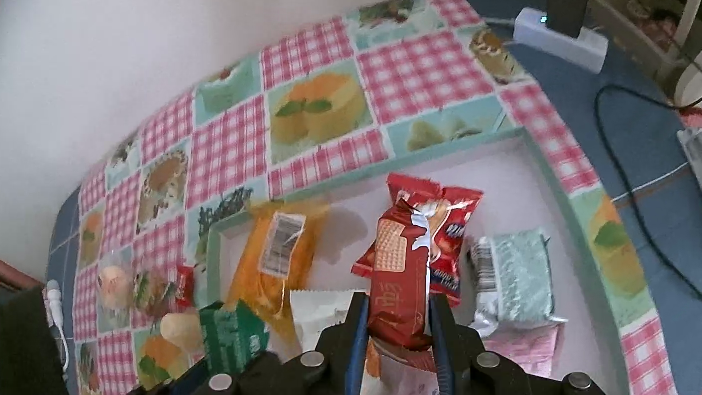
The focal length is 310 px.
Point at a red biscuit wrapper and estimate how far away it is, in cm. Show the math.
Position in the image: (399, 277)
Edges: (371, 275), (429, 275)
Size in pixels = 429 - 371 = 58 px
Physical size: about 2.3 cm
Distance = focal length * physical size / size in pixels = 310 * 2.3 / 58 = 12.3 cm
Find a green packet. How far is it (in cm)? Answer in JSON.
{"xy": [234, 336], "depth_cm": 14.0}
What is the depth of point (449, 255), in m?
0.198
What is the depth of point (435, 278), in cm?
19.4
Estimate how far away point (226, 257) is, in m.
0.251
